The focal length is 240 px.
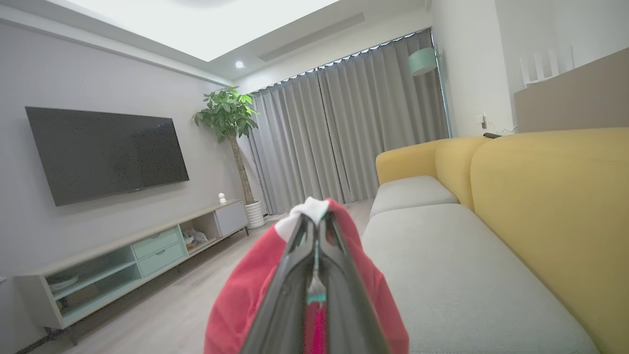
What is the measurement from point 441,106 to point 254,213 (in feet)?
9.371

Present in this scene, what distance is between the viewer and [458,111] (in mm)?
2457

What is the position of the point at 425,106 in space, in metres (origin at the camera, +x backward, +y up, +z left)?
(-3.140, 1.171, -1.434)

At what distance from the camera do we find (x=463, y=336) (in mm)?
496

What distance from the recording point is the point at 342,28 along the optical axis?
3062mm

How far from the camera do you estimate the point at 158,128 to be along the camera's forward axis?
8.179ft

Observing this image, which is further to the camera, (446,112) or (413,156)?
(446,112)

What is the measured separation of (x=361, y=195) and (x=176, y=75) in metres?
2.879

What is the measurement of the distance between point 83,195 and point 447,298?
2459 mm

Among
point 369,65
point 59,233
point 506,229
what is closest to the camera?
point 506,229

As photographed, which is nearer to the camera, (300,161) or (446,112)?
(446,112)

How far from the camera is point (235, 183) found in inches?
140.39

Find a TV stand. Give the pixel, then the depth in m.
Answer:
[123, 265], 1.792 m

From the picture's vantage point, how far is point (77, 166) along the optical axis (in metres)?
1.804

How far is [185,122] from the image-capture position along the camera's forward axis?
2912mm

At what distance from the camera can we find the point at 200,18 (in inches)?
91.81

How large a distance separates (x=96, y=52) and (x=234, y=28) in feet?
4.338

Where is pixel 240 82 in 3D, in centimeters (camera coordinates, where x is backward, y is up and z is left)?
(-388.3, 184.3, 120.9)
